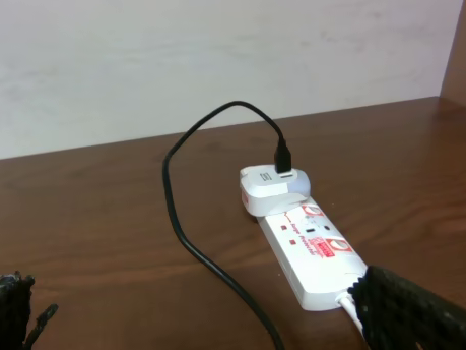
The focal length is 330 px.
From the wrist camera view, how far is the white adapter seen at (271, 188) from the fingertips, in cm? Digits only. Answer: 25.9
How distant is the strip seen at (310, 249) from the gripper fingertips, in cm? Digits only. Answer: 23.3
